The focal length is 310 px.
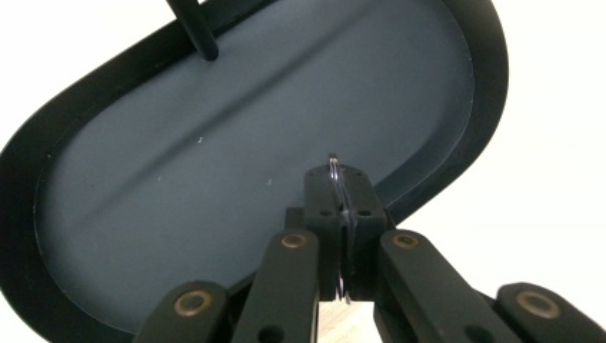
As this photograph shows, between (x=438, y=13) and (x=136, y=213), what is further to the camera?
(x=438, y=13)

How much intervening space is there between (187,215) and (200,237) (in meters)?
0.02

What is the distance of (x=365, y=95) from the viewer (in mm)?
198

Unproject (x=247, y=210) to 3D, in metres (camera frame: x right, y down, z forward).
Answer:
(-0.034, 0.024, 0.189)

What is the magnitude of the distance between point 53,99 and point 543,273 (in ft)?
1.03

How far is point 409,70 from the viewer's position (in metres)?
0.20

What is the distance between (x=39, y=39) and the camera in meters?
0.17

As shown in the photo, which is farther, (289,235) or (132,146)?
(132,146)

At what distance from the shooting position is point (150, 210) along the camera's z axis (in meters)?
0.18

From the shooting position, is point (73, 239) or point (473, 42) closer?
point (73, 239)

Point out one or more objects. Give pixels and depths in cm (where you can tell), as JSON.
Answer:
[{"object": "thin black post", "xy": [193, 29], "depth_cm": 15.5}, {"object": "thin metal ring", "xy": [336, 172]}]

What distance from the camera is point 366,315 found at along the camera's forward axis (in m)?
0.20

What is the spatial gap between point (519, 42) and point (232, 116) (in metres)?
0.20

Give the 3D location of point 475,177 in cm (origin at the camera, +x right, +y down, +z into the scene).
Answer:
(11.6, 0.4, 20.8)

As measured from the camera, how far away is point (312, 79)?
0.19 meters

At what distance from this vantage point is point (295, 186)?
0.631 ft

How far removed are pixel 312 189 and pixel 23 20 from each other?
0.20 meters

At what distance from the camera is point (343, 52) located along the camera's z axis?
197mm
